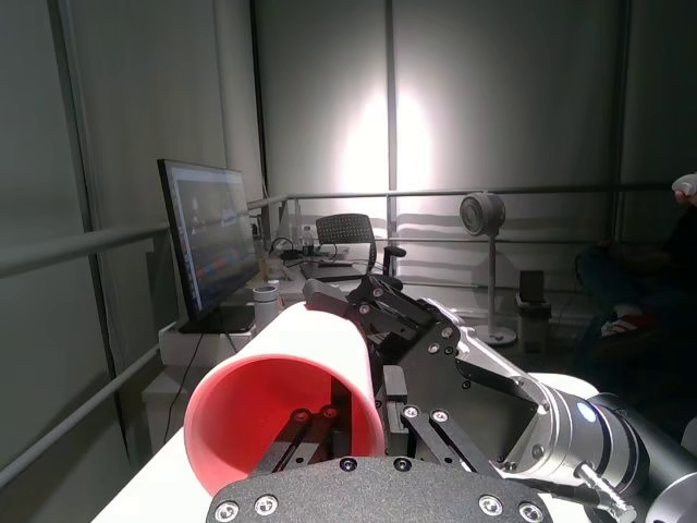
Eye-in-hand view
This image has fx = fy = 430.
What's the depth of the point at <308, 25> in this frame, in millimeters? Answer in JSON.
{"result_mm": 3317}
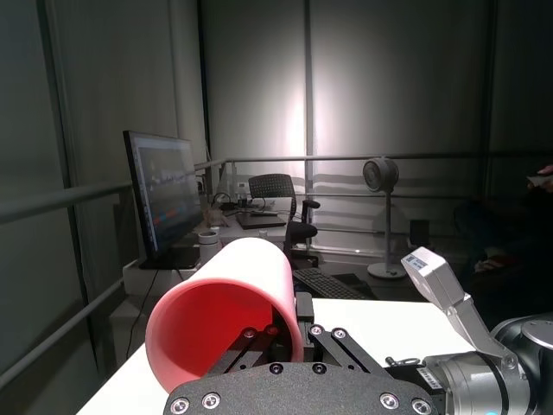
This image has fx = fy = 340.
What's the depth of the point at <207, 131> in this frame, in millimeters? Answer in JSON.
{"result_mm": 3627}
